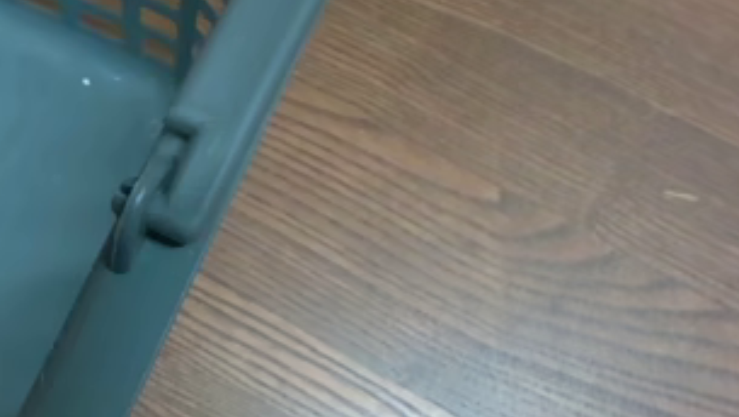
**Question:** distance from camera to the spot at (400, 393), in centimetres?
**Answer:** Around 41 centimetres.

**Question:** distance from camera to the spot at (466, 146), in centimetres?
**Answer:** Around 46 centimetres.

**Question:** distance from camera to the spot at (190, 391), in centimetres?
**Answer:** Around 39 centimetres.

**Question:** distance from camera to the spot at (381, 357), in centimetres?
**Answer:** Around 41 centimetres.

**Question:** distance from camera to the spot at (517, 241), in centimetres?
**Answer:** Around 45 centimetres.

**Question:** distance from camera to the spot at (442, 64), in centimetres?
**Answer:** Around 47 centimetres.

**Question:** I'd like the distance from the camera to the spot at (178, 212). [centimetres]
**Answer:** Approximately 13 centimetres.

